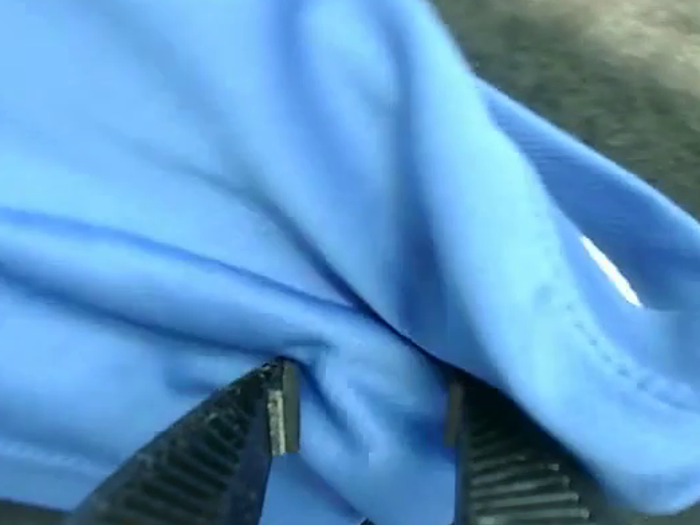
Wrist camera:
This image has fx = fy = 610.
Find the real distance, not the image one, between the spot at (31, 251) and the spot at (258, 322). Approx. 4.5 centimetres.
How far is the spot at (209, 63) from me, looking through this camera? Approx. 11.0 centimetres.
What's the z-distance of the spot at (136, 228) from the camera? Approx. 11.8 centimetres.
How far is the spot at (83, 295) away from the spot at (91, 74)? Approx. 4.2 centimetres.
